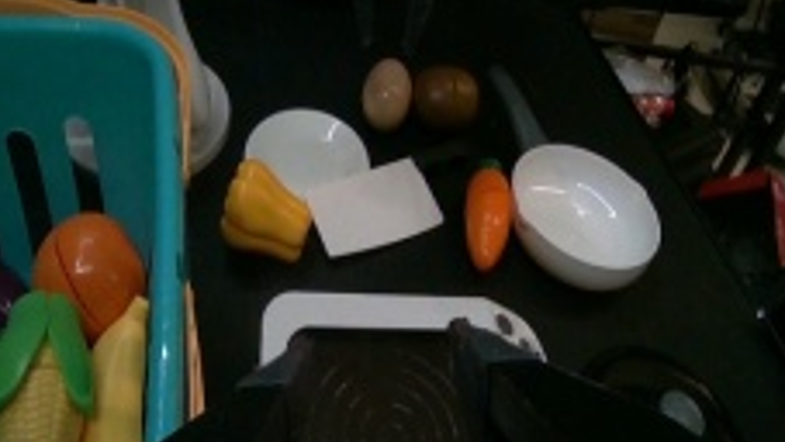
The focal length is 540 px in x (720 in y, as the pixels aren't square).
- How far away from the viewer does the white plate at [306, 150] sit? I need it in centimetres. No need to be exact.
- The camera is 46 cm from the white plate at [306, 150].
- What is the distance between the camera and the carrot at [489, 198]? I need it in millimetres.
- Maybe 425 mm.
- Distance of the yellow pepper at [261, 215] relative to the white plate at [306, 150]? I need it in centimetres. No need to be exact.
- Roughly 11 cm in a straight line.
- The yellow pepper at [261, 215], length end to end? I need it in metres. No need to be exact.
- I'd guess 0.06 m.
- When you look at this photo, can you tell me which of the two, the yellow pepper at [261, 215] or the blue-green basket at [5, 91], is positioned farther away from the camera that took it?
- That's the yellow pepper.
